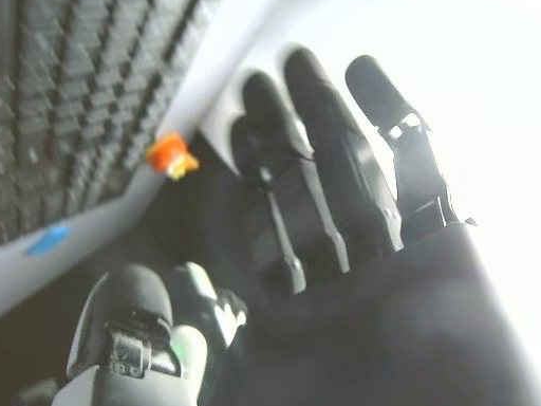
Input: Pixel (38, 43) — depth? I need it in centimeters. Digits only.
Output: 17.7
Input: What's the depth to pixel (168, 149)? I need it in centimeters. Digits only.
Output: 48.0
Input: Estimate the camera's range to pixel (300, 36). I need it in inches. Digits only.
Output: 17.5
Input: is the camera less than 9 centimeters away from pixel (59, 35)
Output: No.
